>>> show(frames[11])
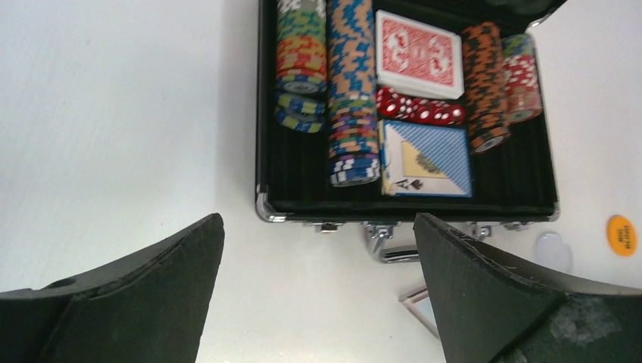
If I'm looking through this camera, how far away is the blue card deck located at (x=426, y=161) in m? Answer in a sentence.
It's roughly 0.285 meters from the lens.
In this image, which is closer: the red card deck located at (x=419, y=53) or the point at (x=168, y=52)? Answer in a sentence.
The point at (x=168, y=52) is in front.
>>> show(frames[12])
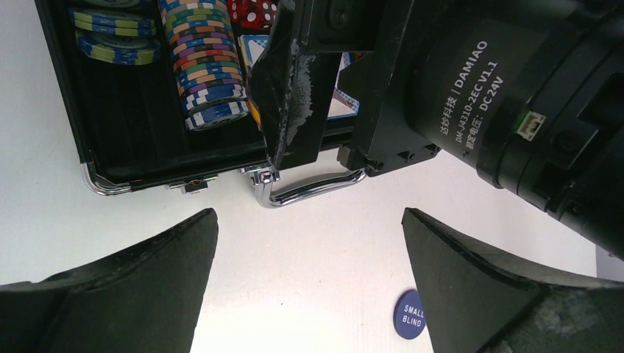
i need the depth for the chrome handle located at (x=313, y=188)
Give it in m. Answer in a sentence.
I'd estimate 0.262 meters.
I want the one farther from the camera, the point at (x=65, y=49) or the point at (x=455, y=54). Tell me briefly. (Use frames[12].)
The point at (x=65, y=49).
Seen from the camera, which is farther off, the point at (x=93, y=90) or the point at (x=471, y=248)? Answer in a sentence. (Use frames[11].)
It's the point at (x=93, y=90).
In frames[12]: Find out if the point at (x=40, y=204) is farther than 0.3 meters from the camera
nope
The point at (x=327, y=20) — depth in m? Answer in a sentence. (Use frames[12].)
It's 0.097 meters away.
